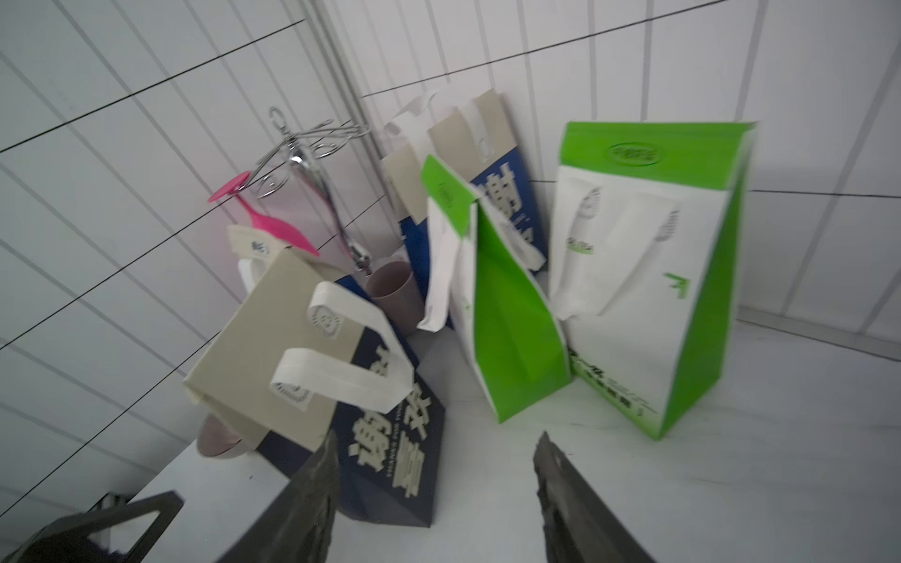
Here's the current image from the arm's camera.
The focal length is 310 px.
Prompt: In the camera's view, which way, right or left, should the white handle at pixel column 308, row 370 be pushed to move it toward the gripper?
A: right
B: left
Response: A

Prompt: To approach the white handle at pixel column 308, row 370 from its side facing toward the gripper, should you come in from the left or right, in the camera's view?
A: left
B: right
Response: B

